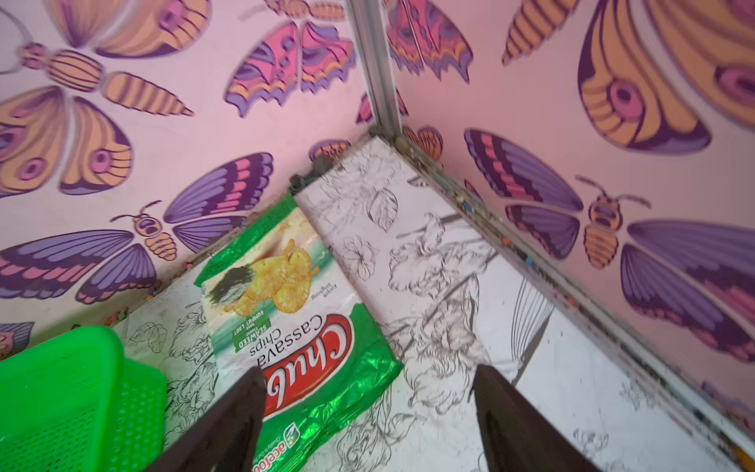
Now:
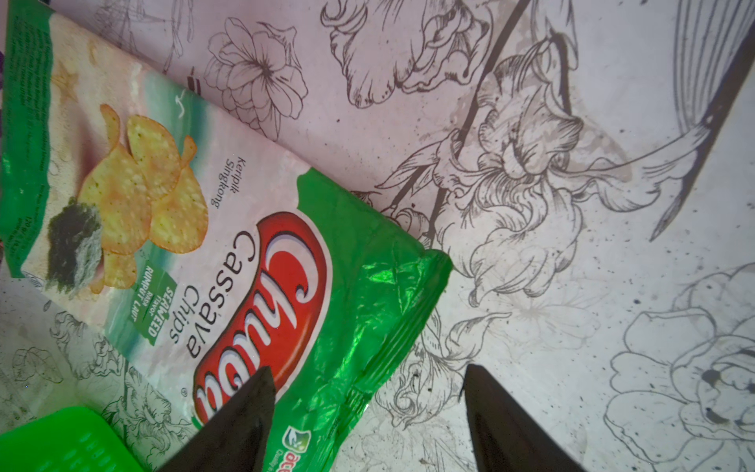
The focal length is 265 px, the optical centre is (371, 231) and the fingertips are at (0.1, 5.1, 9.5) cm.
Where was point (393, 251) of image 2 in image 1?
[381, 351]
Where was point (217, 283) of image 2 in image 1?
[293, 333]
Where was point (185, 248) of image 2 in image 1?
[286, 310]
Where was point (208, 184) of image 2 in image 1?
[314, 288]
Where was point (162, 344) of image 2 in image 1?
[242, 353]
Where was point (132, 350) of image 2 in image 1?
[222, 350]
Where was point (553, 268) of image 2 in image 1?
[451, 401]
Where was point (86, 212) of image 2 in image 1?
[249, 273]
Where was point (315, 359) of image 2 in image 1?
[324, 389]
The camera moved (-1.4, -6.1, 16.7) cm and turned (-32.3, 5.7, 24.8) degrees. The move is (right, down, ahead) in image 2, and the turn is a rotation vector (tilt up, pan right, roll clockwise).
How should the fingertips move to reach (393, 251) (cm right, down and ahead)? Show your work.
Match in image 1: (381, 351)
Lens distortion: small, but non-square pixels can throw off triangulation
Estimated depth: about 12.3 cm
Right of the camera = (x - centre x) * depth / focal length = (393 - 371) * 12.3 / 265 = 1.0 cm
Down from the camera = (y - centre y) * depth / focal length = (251 - 231) * 12.3 / 265 = 0.9 cm
Offset = (right, down, depth) - fingertips = (1.0, 0.9, 12.3) - (0.1, 5.1, 9.5) = (0.9, -4.2, 2.8) cm
Between the fingers? no
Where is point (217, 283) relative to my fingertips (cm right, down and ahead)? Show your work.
Match in image 1: (293, 333)
Lens distortion: small, but non-square pixels can throw off triangulation
Estimated depth: about 16.2 cm
Right of the camera: about -9.4 cm
Down from the camera: about 3.0 cm
Offset = (right, down, depth) - fingertips = (-9.4, 3.0, 16.2) - (0.1, 5.1, 9.5) = (-9.5, -2.1, 6.7) cm
Between the fingers? no
